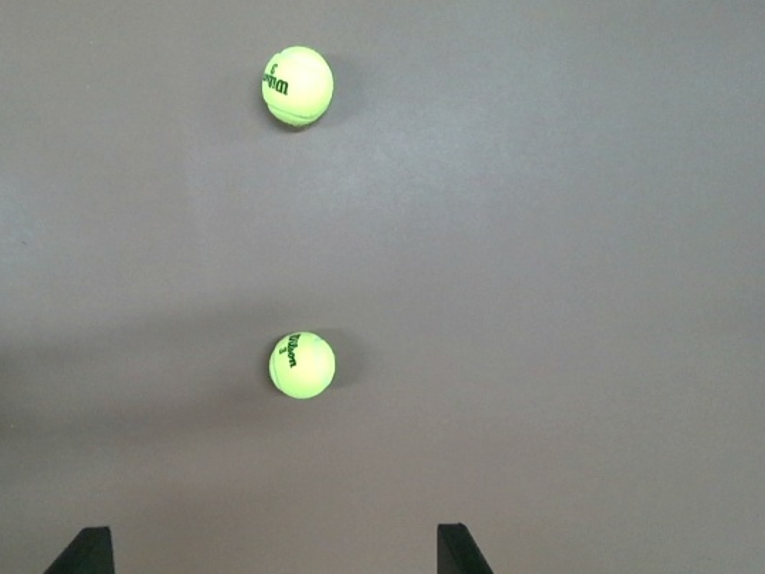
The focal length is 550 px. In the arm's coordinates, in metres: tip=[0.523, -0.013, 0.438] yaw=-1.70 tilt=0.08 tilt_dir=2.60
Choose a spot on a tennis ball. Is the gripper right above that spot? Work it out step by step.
Tennis ball: pixel (298, 83)
Going straight down, the gripper lands at: (310, 312)
Gap right in the picture ≈ -0.008 m
Gap up in the picture ≈ 0.222 m
Picture right, in the arm's axes = (cos(yaw), sin(yaw)) = (cos(-1.70), sin(-1.70)) = (-0.129, -0.992)
Picture up, in the arm's axes = (-sin(yaw), cos(yaw)) = (0.992, -0.129)
Move = gap right * picture right + gap up * picture up = -0.008 * (-0.129, -0.992) + 0.222 * (0.992, -0.129) = (0.221, -0.021) m
Target = tip + move = (0.523, -0.013) + (0.221, -0.021) = (0.744, -0.034) m
Distance to move = sqrt(0.221^2 + (-0.021)^2) = 0.222 m
Lined up (within 0.02 m)? 0.222 >= 0.02, so no
